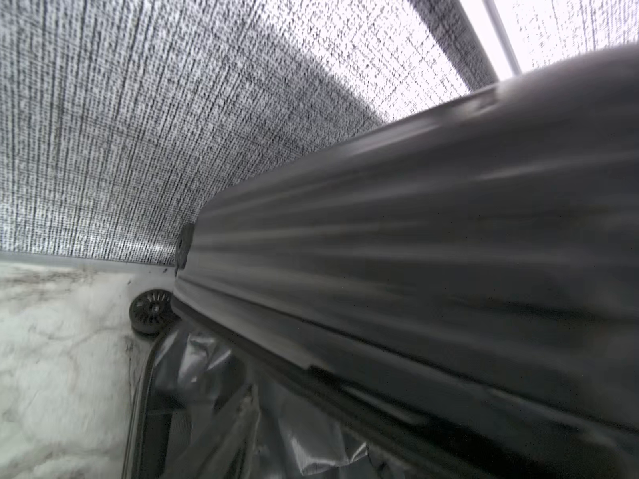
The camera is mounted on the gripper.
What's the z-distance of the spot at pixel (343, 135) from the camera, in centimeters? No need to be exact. 36 cm
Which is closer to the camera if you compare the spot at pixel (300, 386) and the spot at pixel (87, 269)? the spot at pixel (300, 386)
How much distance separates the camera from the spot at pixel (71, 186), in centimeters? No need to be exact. 31 cm
